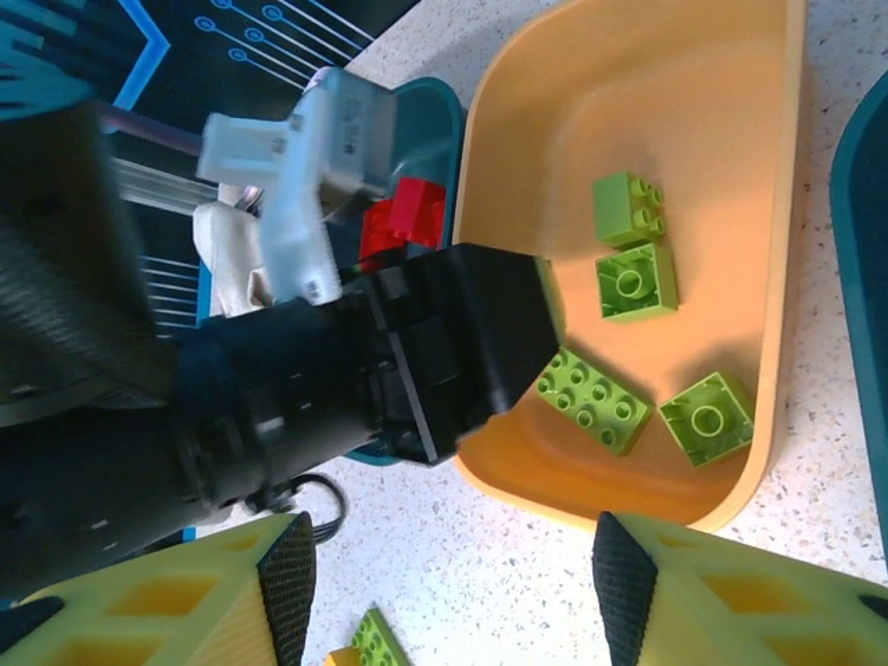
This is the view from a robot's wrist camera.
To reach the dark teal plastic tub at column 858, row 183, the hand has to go right.
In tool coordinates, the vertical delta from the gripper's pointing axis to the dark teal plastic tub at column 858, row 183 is four centimetres up.
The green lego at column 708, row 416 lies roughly eighteen centimetres from the fingertips.
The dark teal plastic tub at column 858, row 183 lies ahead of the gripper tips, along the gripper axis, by eleven centimetres.
